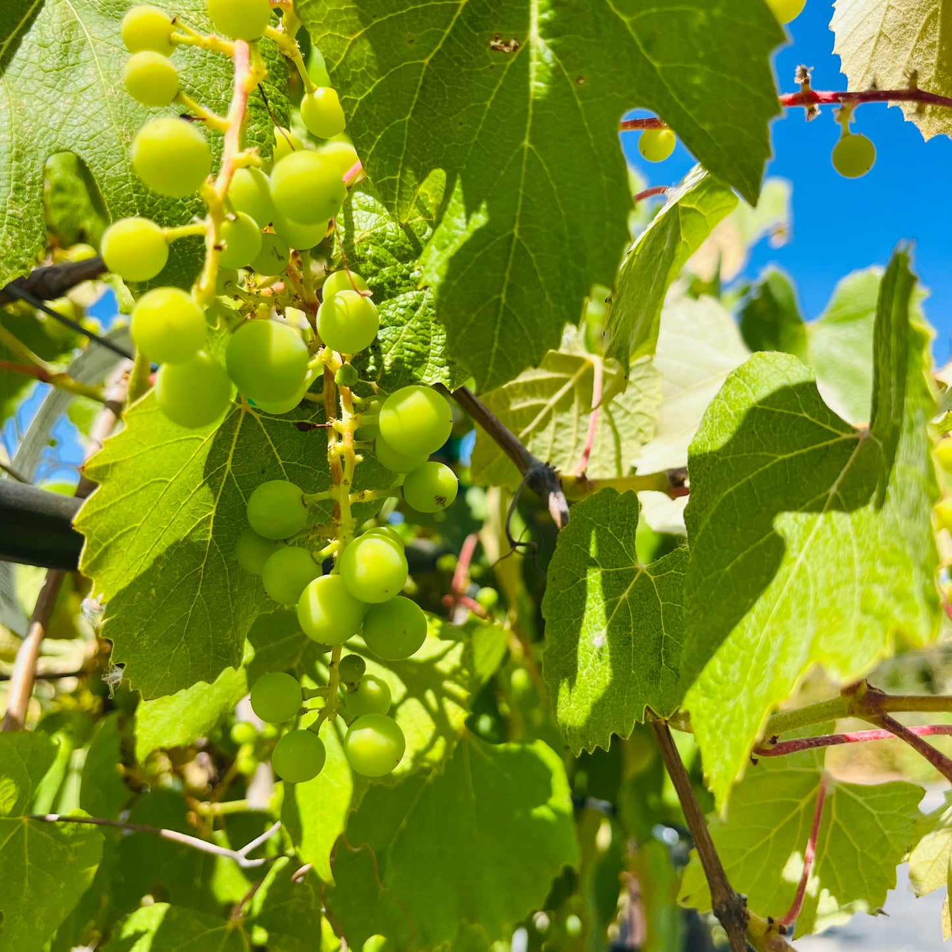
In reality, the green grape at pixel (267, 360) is 1.3 centimetres wide.
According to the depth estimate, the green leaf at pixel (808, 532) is 21.1 centimetres from the camera.
